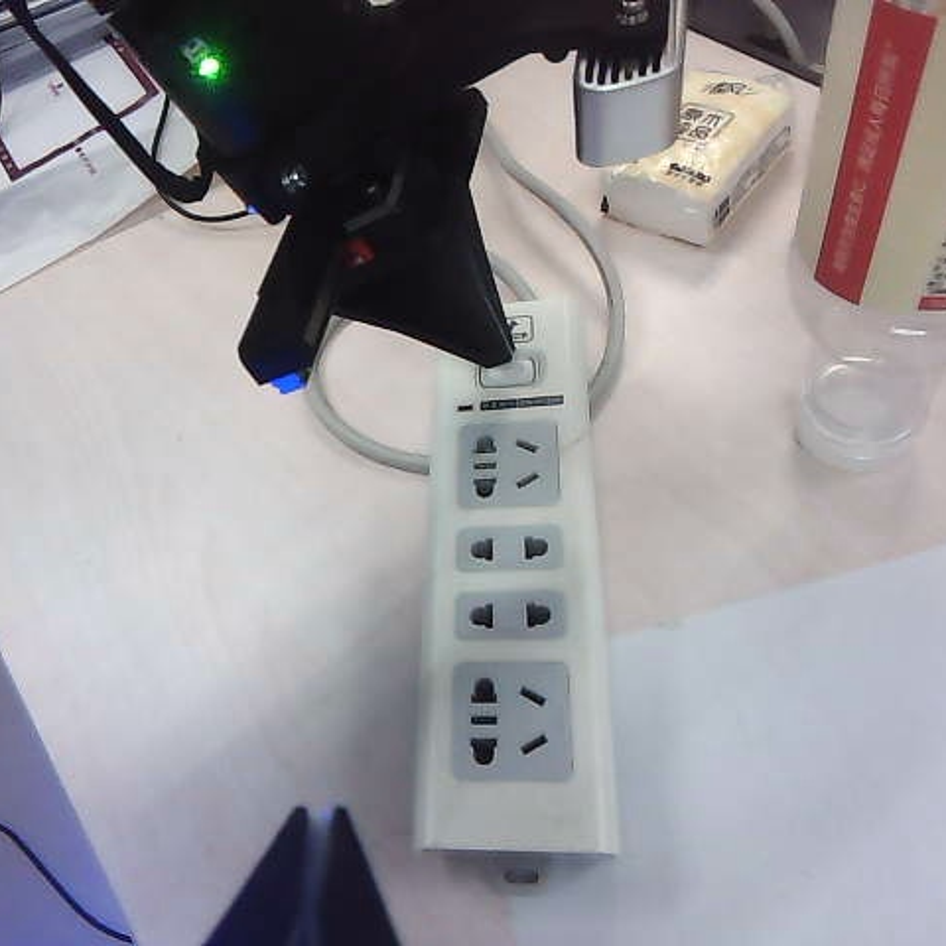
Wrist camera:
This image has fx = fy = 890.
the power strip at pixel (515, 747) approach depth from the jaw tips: 11.6 centimetres
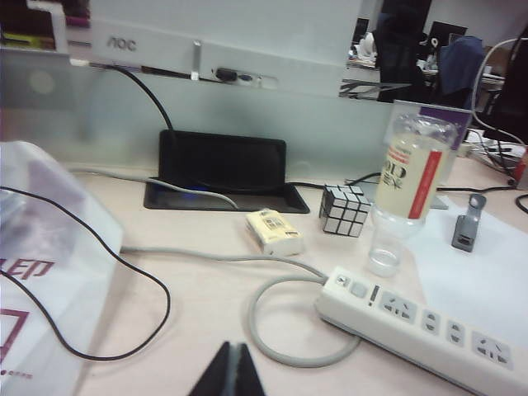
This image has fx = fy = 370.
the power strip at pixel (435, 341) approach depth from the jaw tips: 17.3 centimetres
